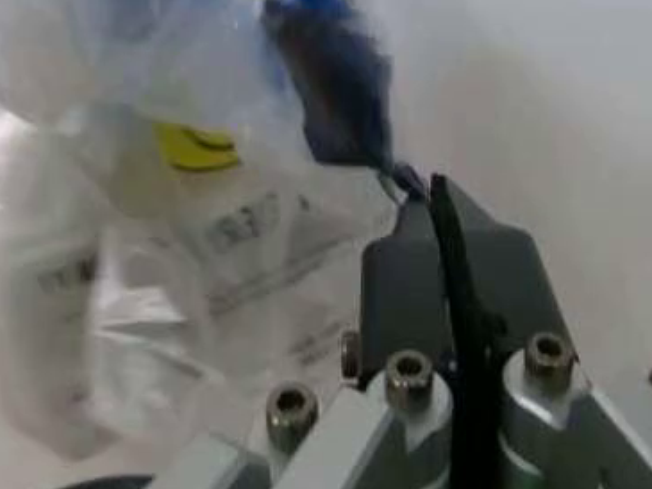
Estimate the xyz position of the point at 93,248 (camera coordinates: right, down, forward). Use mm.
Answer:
(-166, 2, 436)

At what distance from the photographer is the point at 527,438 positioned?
3.36 inches

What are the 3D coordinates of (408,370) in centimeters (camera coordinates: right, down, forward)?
(1.3, 1.4, 8.8)

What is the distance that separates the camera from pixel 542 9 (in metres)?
0.384

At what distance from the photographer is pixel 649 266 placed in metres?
0.429

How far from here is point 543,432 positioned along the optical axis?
3.28 inches

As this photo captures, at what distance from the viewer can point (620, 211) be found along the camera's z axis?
41.9cm

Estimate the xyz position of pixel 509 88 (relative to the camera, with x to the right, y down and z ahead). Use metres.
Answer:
(0.132, -0.084, 0.404)

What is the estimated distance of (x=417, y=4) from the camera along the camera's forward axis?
39.6 centimetres

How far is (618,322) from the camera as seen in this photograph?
447 mm

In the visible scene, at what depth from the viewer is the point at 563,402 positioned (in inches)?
3.32

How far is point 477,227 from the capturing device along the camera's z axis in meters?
0.117

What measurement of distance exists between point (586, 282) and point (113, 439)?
384 mm

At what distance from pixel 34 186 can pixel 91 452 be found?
0.535ft
